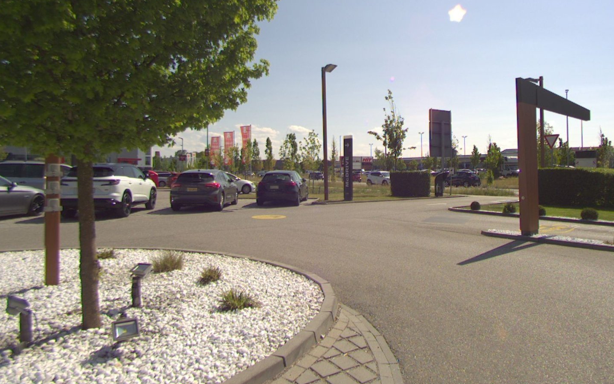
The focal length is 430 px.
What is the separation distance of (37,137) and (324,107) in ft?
56.3

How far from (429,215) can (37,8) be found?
1257cm

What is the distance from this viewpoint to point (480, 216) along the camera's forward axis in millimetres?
13232

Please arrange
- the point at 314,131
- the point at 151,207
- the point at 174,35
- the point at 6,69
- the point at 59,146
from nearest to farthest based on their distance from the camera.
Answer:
the point at 6,69, the point at 174,35, the point at 59,146, the point at 151,207, the point at 314,131

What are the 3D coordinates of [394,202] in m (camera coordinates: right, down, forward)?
(4.10, 0.45, 19.60)

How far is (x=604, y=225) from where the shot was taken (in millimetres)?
10954

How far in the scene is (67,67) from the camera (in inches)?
101

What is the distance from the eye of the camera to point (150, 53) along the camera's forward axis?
3.48m

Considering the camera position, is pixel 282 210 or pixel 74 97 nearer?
pixel 74 97

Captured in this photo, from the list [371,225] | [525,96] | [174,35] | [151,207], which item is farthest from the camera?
[151,207]

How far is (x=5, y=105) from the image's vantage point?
3023 millimetres

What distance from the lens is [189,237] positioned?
9.15 metres

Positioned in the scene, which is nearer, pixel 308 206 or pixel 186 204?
pixel 186 204

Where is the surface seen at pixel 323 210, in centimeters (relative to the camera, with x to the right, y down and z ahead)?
(61, 63, 1514)

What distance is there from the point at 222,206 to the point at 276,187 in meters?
2.26

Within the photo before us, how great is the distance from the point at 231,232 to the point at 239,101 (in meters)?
6.47

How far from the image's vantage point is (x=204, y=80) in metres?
3.44

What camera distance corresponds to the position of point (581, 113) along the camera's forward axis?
34.8ft

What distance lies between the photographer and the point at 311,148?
32246 millimetres

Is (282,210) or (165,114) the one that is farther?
(282,210)

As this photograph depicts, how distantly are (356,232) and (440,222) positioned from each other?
11.1 feet

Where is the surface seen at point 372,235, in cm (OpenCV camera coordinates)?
(144, 91, 924)

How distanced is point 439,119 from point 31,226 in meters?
27.3
